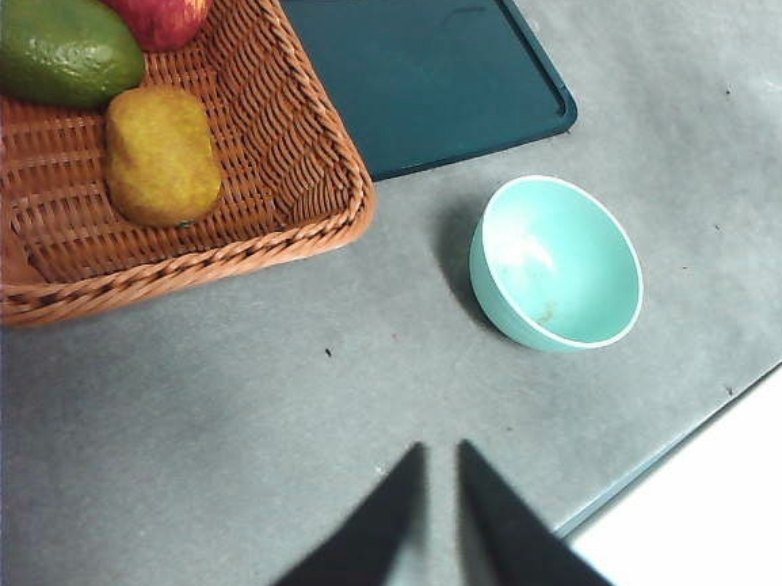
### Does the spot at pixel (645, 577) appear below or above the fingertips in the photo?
Below

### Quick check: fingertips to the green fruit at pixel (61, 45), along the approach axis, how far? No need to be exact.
21 cm

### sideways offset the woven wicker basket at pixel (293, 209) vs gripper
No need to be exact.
9 cm to the left

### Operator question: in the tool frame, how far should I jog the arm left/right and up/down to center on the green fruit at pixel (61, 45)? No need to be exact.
18 cm to the left, 9 cm up

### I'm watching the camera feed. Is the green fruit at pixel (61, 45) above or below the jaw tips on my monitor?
Above

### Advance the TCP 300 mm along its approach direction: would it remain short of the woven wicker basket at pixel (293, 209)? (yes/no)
No

